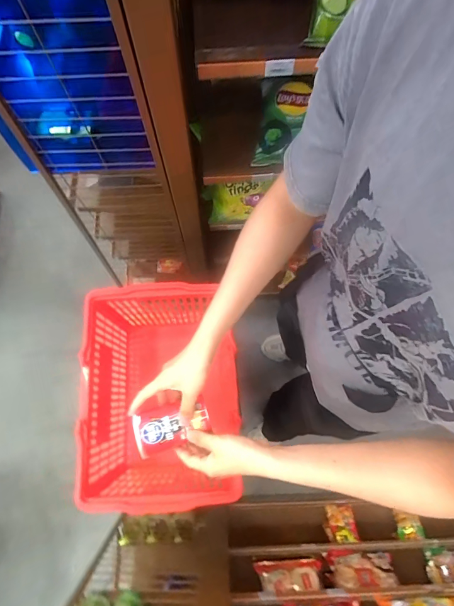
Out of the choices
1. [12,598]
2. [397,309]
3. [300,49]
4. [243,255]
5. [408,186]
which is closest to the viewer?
[408,186]

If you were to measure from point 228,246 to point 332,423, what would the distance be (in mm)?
700

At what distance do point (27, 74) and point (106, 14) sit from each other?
0.146m

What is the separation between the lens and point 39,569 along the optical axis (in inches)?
59.05

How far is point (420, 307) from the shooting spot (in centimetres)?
30.2

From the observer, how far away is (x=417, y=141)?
25.3 cm

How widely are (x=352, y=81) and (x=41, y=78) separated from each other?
1.373 ft

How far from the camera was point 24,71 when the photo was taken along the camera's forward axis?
1.540 feet

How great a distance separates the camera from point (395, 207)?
0.906 ft

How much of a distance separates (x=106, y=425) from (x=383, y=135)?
727mm

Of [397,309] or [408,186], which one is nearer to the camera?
[408,186]

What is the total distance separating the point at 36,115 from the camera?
0.547m

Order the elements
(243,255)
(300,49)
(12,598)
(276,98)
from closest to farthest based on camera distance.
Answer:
1. (243,255)
2. (300,49)
3. (276,98)
4. (12,598)

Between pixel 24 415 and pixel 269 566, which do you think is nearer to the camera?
pixel 269 566

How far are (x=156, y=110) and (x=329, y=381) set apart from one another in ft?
1.843

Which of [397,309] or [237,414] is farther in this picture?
[237,414]

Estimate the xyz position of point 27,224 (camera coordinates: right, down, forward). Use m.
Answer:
(-1.086, -0.427, 1.951)

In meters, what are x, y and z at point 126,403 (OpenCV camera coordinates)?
(-0.245, 0.245, 0.876)

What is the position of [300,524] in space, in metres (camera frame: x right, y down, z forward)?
(0.277, 0.833, 1.352)

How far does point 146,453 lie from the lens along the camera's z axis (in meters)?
0.574

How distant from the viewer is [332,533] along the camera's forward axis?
1271 millimetres

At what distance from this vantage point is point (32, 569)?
4.948ft

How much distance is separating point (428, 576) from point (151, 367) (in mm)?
989
